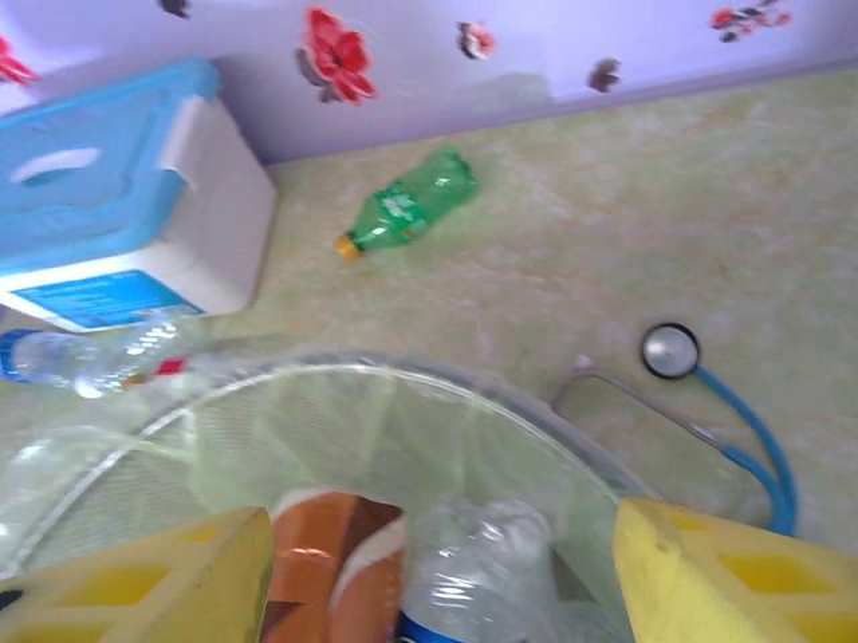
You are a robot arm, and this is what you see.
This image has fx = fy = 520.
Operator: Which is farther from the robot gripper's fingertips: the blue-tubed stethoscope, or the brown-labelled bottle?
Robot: The blue-tubed stethoscope
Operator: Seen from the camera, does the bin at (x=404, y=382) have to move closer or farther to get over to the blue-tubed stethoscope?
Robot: Farther
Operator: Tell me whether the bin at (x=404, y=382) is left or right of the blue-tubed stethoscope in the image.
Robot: Left
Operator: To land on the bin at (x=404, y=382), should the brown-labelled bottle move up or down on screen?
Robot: Up
